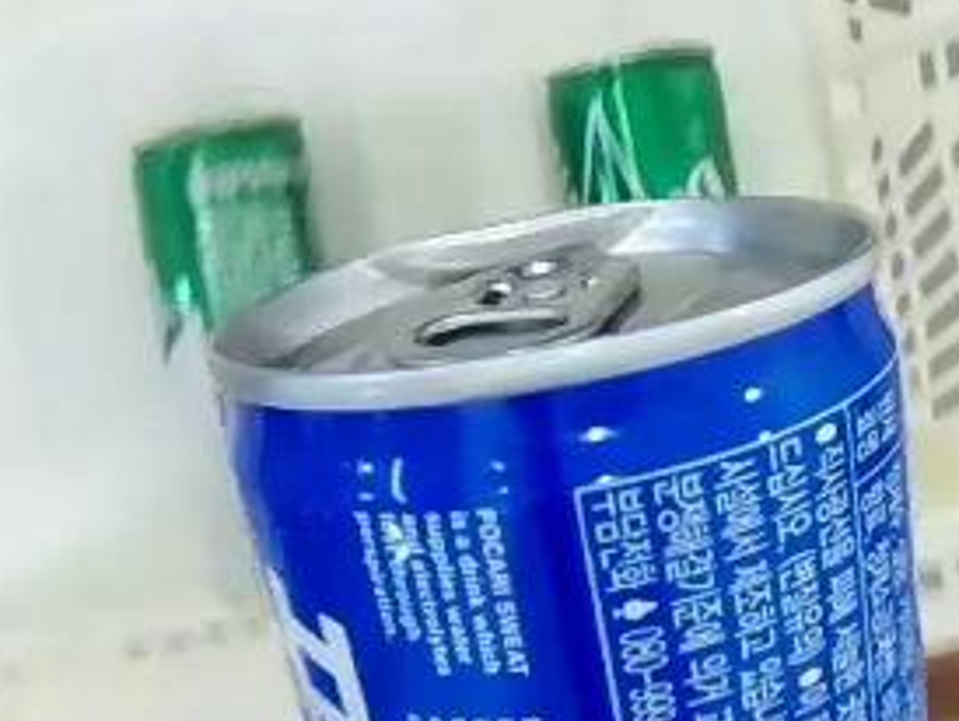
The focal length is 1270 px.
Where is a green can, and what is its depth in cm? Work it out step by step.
Position in the image: (642, 131)
Endpoints: (558, 144), (727, 115)
Apparent span = √((727 − 558)² + (144 − 115)²) = 171 px
Real span ≈ 4.5 cm
Distance = focal length × real span / apparent span = 1270 × 4.5 / 171 = 33.4 cm
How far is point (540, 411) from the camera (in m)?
0.080
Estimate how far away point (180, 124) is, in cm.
37.6
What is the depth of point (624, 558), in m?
0.083
